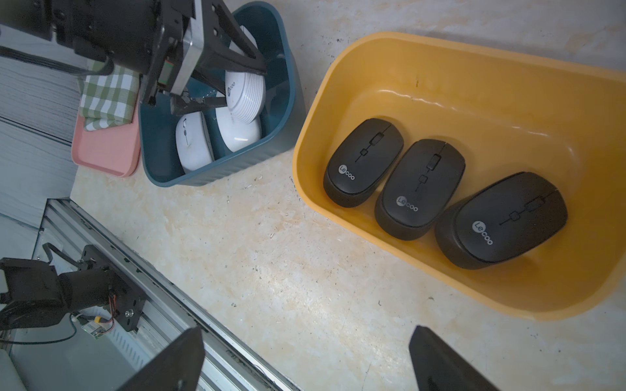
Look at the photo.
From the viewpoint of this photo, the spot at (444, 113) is 0.225 meters away.
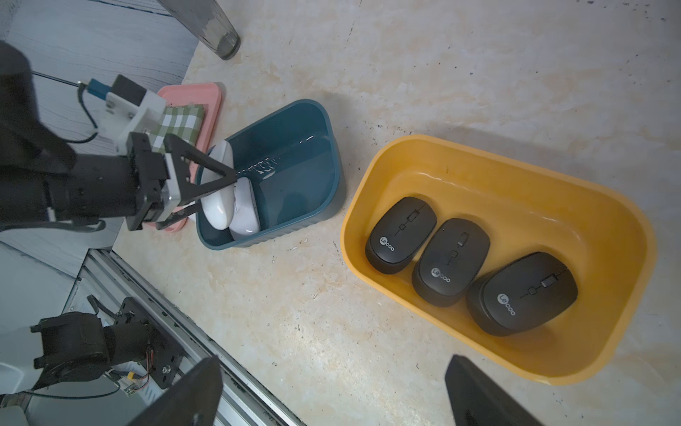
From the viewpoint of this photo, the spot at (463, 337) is 0.213 meters away.
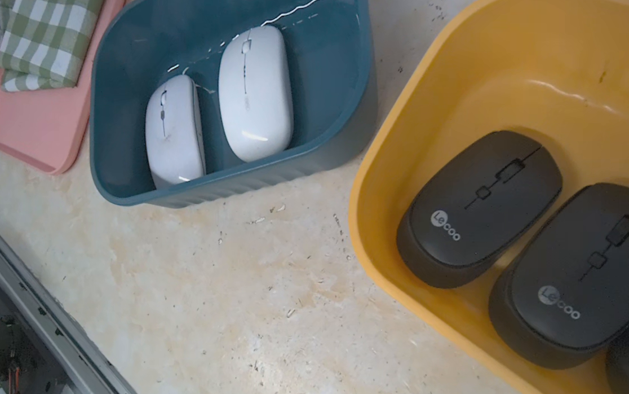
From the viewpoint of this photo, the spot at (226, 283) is 0.312 meters away.
